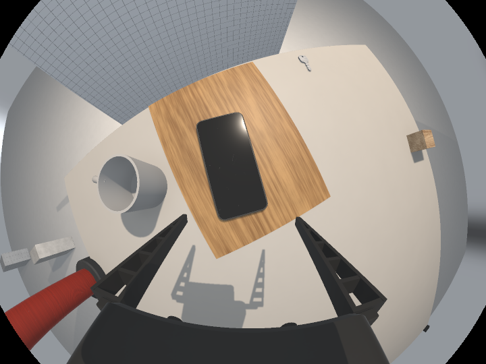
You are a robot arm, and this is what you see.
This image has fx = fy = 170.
camera to the mug at [124, 185] distance pls
8.4 in

Need depth of the key at [305, 61] from the camera.
10.5 in

Distance of the block at [421, 140] from the lens?
9.3 in

